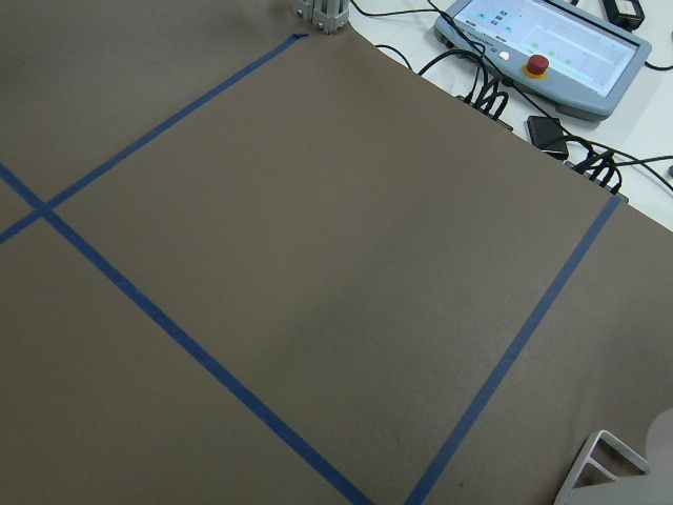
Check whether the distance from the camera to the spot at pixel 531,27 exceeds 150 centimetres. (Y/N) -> N
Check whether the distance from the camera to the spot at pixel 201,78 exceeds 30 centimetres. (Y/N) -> Y
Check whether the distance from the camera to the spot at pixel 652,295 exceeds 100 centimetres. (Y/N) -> N
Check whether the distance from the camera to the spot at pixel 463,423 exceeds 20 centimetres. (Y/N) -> Y
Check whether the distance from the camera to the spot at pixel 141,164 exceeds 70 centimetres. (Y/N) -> N
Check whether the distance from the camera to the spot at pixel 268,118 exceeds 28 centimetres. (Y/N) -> Y
